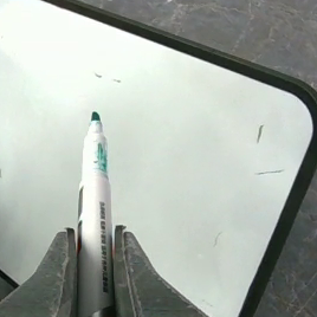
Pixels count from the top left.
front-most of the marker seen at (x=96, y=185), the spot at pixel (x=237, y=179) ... The marker seen at (x=96, y=185).
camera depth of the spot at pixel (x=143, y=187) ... 276 millimeters.
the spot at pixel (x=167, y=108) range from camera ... 259 millimeters.
